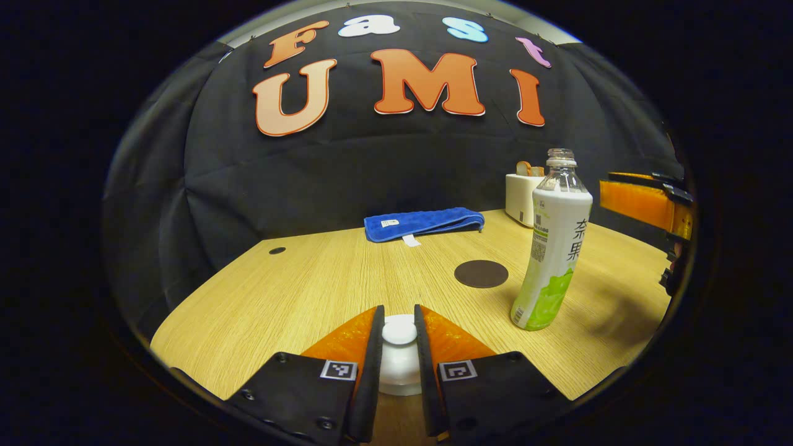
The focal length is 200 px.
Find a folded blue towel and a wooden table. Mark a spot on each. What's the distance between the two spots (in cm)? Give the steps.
Folded blue towel: pixel (425, 223), depth ≈ 57.3 cm
Wooden table: pixel (297, 291), depth ≈ 31.2 cm
Difference across the image ≈ 30.2 cm
Depth difference = 57.3 − 31.2 = 26.1 cm
Total distance = √(difference across the image² + depth difference²) = √(30.2² + 26.1²) = 39.9 cm
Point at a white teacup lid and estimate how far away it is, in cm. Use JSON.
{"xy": [399, 365], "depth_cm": 8.4}
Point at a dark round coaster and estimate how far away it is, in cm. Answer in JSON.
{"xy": [481, 273], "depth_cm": 32.1}
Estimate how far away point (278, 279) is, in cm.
35.5
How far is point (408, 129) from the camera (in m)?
0.516
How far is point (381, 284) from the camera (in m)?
0.330
